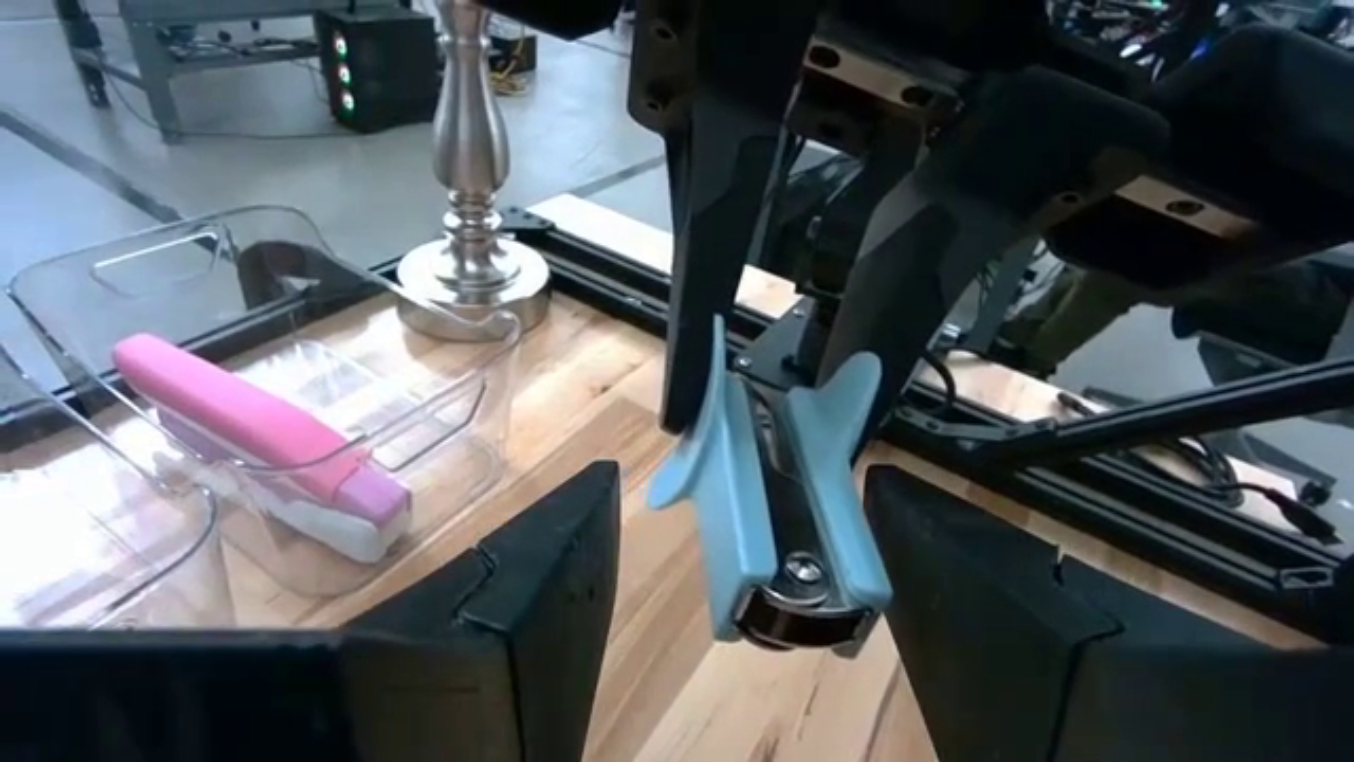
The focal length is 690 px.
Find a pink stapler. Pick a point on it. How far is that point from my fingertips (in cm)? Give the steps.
Where the fingertips would meet: at (746, 506), depth ~ 11.0 cm
Pink stapler: at (335, 498), depth ~ 35.6 cm
Forward = object depth - fingertip depth = 35.6 - 11.0 = 24.6 cm
Right of the fingertips ~ -19.2 cm
Down from the fingertips ~ 3.9 cm
Straight-line distance = sqrt(forward**2 + right**2 + down**2) = sqrt(24.6**2 + (-19.2)**2 + 3.9**2) = 31.4 cm
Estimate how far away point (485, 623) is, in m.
0.059
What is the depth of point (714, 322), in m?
0.120
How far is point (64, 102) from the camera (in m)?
3.516
